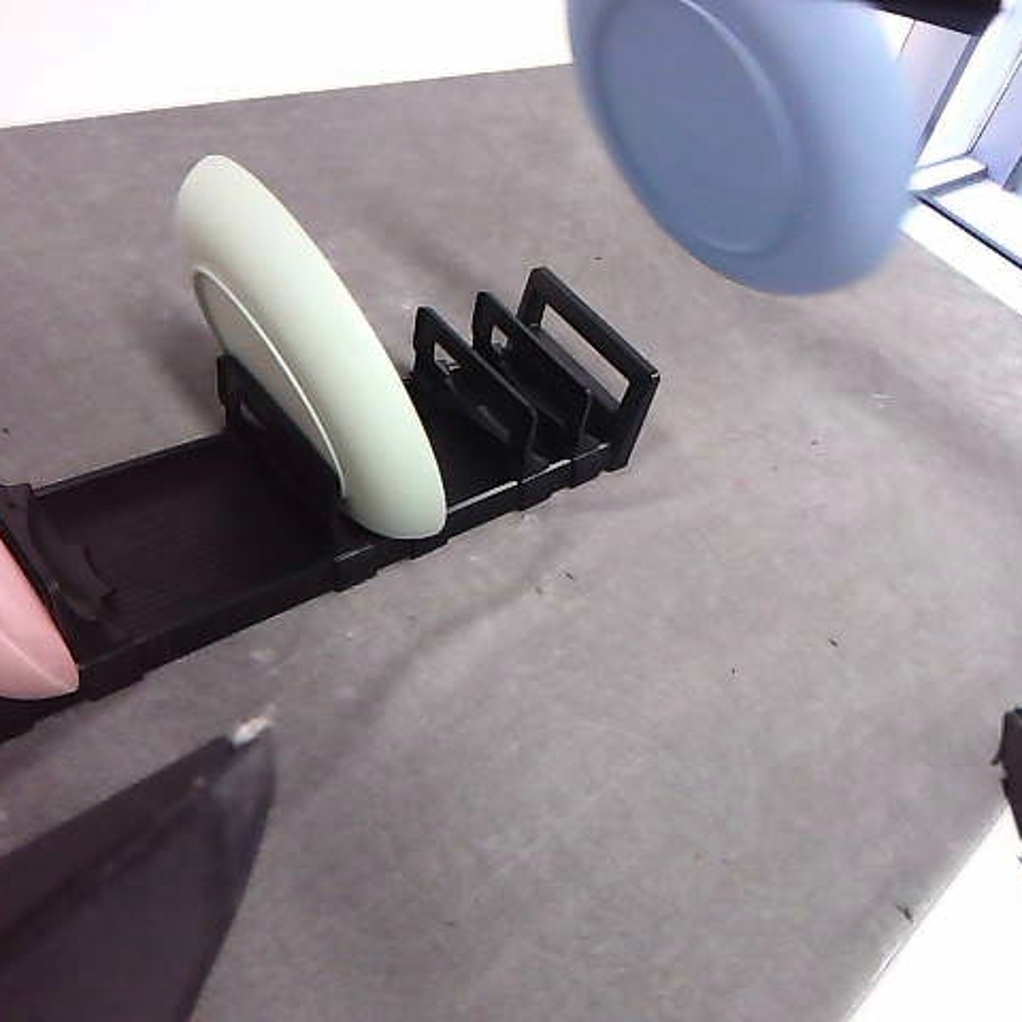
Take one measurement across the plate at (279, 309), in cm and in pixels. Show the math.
Actual size: about 18.3 cm
Edge pixels: (185, 179), (437, 531)
Size in the image = sqrt((437 - 185)^2 + (531 - 179)^2) = 433 px
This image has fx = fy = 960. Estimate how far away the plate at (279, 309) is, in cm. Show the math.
Distance from the camera = focal length * actual size / size in the image = 960 * 18.3 / 433 = 40.6 cm
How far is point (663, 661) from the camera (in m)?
0.535
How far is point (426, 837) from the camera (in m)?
0.429
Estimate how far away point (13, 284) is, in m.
0.590
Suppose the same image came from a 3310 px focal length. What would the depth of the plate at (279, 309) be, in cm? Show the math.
Distance from the camera = focal length * actual size / size in the image = 3310 * 18.3 / 433 = 139.9 cm
